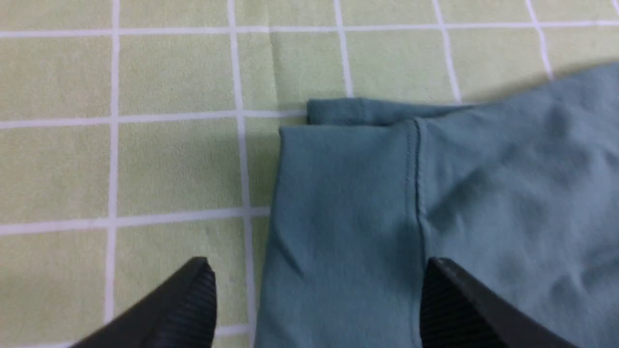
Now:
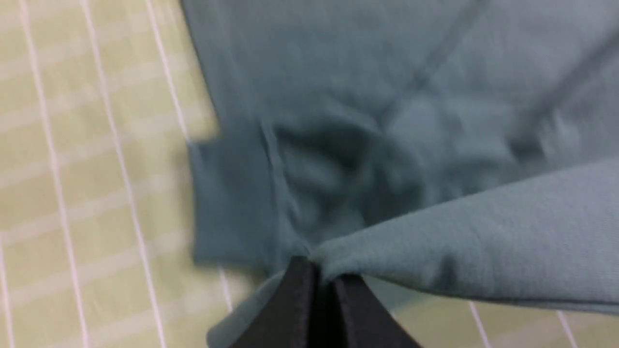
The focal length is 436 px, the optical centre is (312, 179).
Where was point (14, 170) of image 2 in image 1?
out of view
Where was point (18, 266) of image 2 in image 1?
out of view
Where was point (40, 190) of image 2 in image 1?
out of view
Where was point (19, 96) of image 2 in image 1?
out of view
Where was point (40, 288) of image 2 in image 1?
out of view
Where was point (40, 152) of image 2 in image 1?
out of view
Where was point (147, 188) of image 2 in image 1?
out of view
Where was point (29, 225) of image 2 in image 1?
out of view
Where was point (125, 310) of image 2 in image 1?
out of view
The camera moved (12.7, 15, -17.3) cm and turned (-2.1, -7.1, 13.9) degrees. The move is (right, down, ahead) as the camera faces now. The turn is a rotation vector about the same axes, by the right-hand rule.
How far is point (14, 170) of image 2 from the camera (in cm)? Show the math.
In image 1: out of view, so can't triangulate
Depth: about 31.5 cm
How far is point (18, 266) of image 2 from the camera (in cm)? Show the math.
In image 1: out of view, so can't triangulate
Depth: about 29.7 cm
